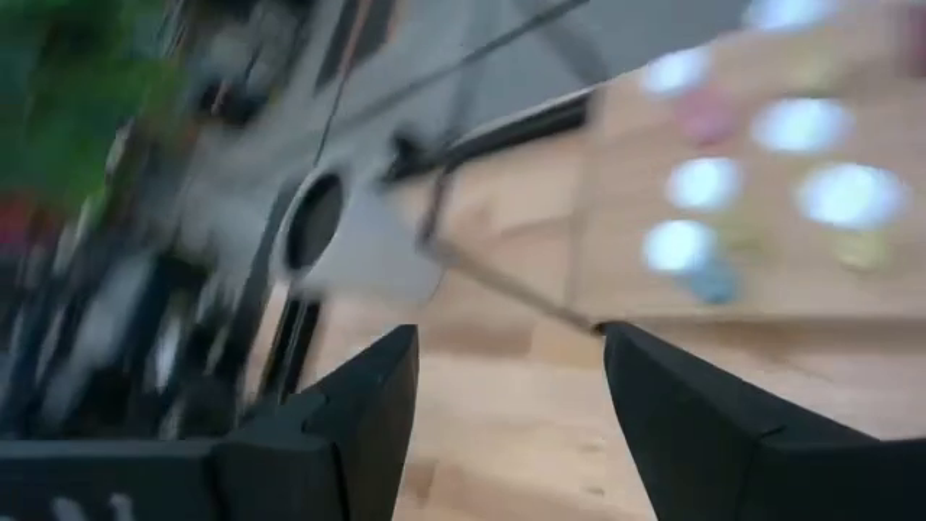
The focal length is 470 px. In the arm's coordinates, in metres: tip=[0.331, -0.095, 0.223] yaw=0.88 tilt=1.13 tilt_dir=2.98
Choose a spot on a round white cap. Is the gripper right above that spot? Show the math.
Round white cap: pixel (680, 243)
Spot straight below the gripper: (813, 455)
Error right in the picture ≈ -0.002 m
Error up in the picture ≈ 0.088 m
Picture right, in the arm's axes = (cos(yaw), sin(yaw)) = (cos(0.88), sin(0.88)) = (0.637, 0.771)
Picture up, in the arm's axes = (-sin(yaw), cos(yaw)) = (-0.771, 0.637)
Move = error right × picture right + error up × picture up = -0.002 × (0.637, 0.771) + 0.088 × (-0.771, 0.637) = (-0.069, 0.055) m
Target = tip + move = (0.331, -0.095) + (-0.069, 0.055) = (0.262, -0.040) m
Distance to move = √((-0.069)² + 0.055²) = 0.088 m
Lined up (within 0.02 m)? 0.088 ≥ 0.02, so no
